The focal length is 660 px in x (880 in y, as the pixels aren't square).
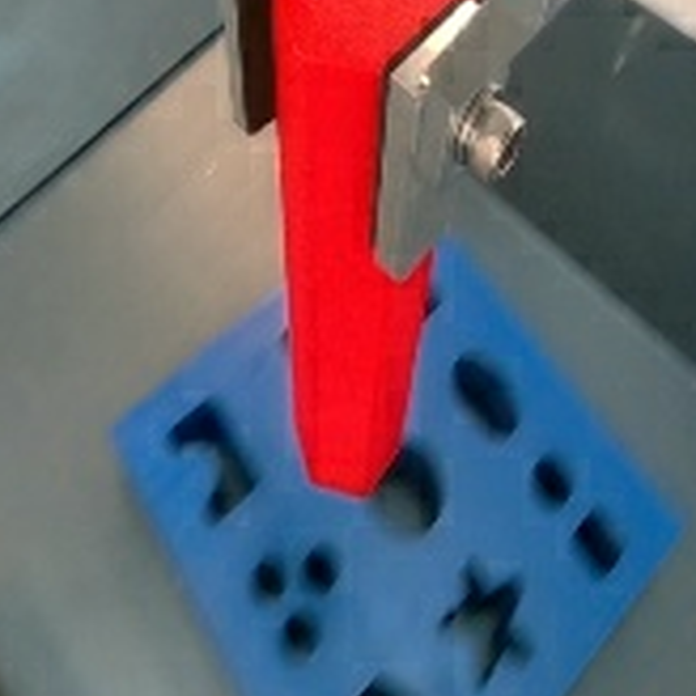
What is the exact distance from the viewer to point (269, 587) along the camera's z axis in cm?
36.2

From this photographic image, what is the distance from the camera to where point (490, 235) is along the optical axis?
503 mm

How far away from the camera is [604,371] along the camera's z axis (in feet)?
1.535

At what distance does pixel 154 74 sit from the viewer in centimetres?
53.3

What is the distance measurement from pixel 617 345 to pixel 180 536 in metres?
0.314

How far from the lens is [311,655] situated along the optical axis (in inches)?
13.57

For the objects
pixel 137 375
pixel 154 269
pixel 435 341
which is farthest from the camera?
pixel 154 269

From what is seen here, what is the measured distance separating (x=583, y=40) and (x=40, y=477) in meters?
0.405

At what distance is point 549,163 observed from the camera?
47.6 centimetres

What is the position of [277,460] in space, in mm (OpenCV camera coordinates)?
(-39, 47, 372)

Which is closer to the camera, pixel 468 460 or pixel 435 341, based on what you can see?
pixel 468 460

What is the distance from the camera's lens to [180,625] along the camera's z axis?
15.14 inches

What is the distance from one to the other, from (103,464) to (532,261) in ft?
1.052

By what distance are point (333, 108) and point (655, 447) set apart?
1.291 ft

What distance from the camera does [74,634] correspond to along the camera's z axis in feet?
1.238

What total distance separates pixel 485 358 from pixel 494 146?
0.981 ft

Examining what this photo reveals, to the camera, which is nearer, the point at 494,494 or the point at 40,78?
the point at 494,494

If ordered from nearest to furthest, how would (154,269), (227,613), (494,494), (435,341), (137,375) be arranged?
(227,613)
(494,494)
(435,341)
(137,375)
(154,269)

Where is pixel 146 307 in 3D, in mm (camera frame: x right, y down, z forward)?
(-142, -21, 459)

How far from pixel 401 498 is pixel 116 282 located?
0.230 metres

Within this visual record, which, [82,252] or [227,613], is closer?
[227,613]

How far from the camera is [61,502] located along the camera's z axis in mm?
404

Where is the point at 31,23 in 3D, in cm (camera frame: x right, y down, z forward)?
(-23.9, -18.4, 47.4)
